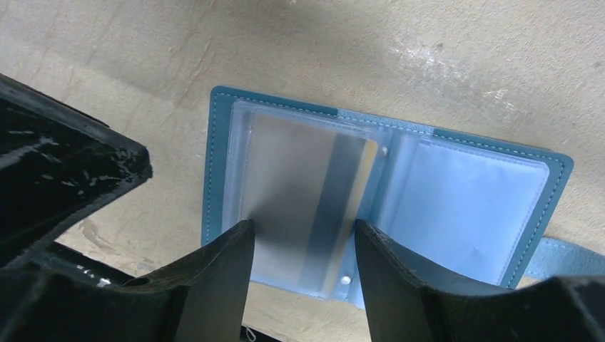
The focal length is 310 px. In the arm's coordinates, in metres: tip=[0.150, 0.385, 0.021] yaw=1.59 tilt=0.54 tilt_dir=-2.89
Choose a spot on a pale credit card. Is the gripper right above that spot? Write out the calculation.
Pale credit card: at (307, 178)
Going straight down, the gripper lands at: (306, 224)
Gap right in the picture ~ 0.000 m
Gap up in the picture ~ 0.024 m
Picture right, in the arm's axes = (cos(yaw), sin(yaw)) = (cos(1.59), sin(1.59)) = (-0.019, 1.000)
Picture up, in the arm's axes = (-sin(yaw), cos(yaw)) = (-1.000, -0.019)
Move = gap right * picture right + gap up * picture up = 0.000 * (-0.019, 1.000) + 0.024 * (-1.000, -0.019) = (-0.024, 0.000) m
Target = tip + move = (0.150, 0.385) + (-0.024, 0.000) = (0.126, 0.385) m
Length of the move = sqrt((-0.024)**2 + 0.000**2) = 0.024 m
Lined up (within 0.02 m)? 0.024 >= 0.02, so no
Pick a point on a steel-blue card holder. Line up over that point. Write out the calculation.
Steel-blue card holder: at (213, 171)
Going straight down, the gripper lands at: (306, 224)
Gap right in the picture ~ -0.047 m
Gap up in the picture ~ 0.025 m
Picture right, in the arm's axes = (cos(yaw), sin(yaw)) = (cos(1.59), sin(1.59)) = (-0.019, 1.000)
Picture up, in the arm's axes = (-sin(yaw), cos(yaw)) = (-1.000, -0.019)
Move = gap right * picture right + gap up * picture up = -0.047 * (-0.019, 1.000) + 0.025 * (-1.000, -0.019) = (-0.024, -0.047) m
Target = tip + move = (0.150, 0.385) + (-0.024, -0.047) = (0.126, 0.338) m
Length of the move = sqrt((-0.024)**2 + (-0.047)**2) = 0.053 m
Lined up already (within 0.02 m)? 0.053 >= 0.02, so no
